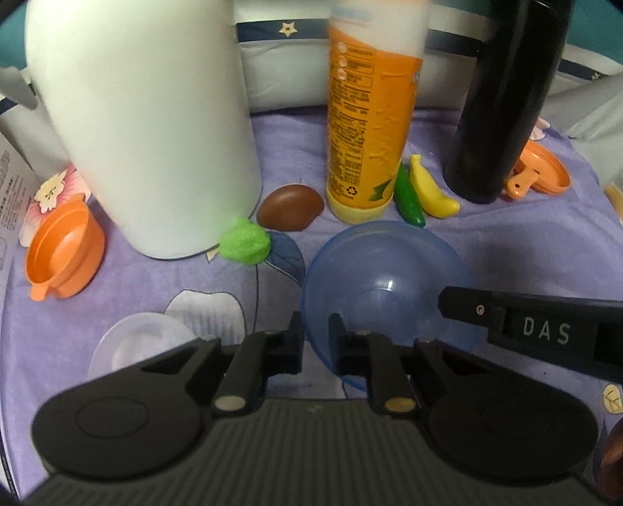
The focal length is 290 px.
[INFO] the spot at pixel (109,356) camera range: 16.7cm.
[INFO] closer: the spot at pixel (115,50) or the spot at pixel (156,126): The spot at pixel (115,50).
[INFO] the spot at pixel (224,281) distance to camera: 20.5cm.
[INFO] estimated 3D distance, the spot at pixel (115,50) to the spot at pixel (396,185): 22.8cm.
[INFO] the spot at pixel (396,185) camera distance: 23.9cm.
